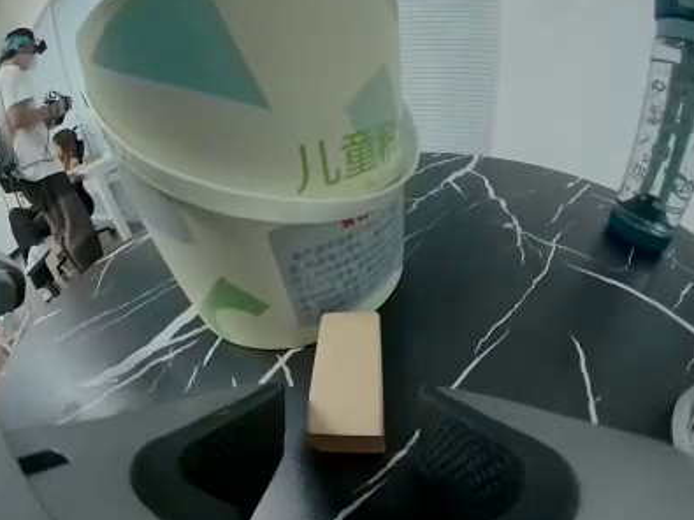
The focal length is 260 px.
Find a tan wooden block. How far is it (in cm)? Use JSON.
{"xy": [347, 378], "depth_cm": 10.6}
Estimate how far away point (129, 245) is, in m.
0.295
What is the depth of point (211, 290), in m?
0.127
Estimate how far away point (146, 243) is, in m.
0.289
